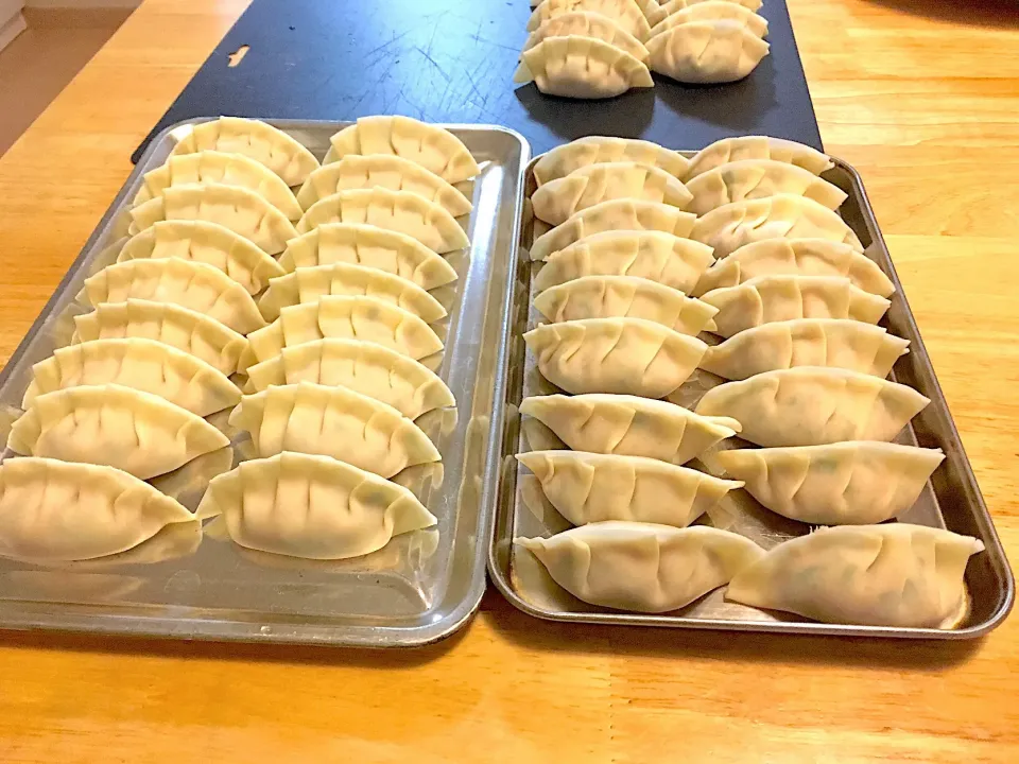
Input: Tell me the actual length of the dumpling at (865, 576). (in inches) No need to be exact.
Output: approximately 3 in
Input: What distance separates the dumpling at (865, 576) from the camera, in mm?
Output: approximately 416 mm
